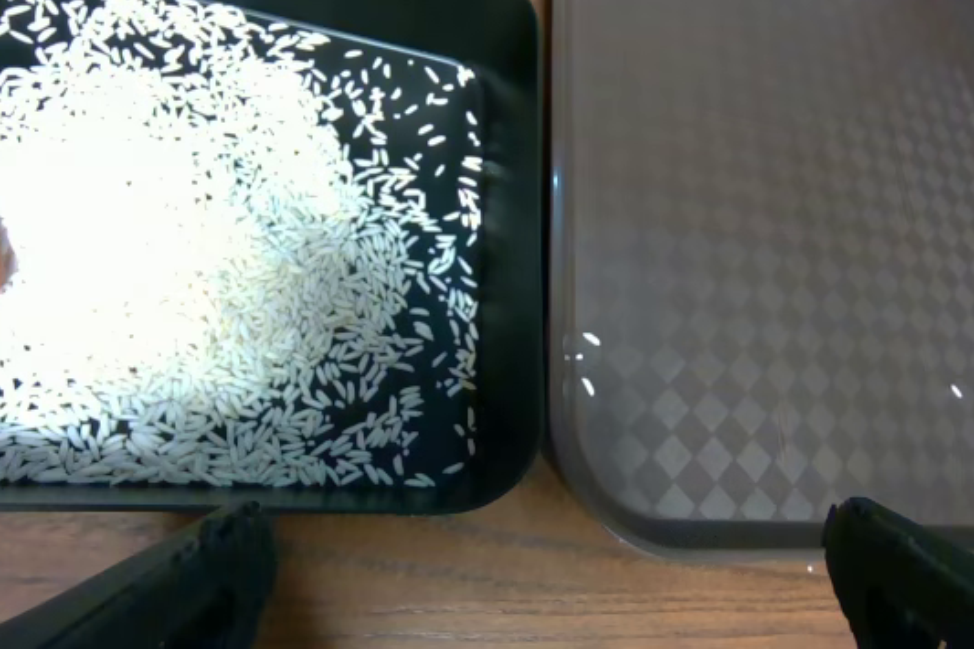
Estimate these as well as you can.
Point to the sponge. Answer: This photo doesn't show any sponge.
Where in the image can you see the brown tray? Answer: (783, 265)
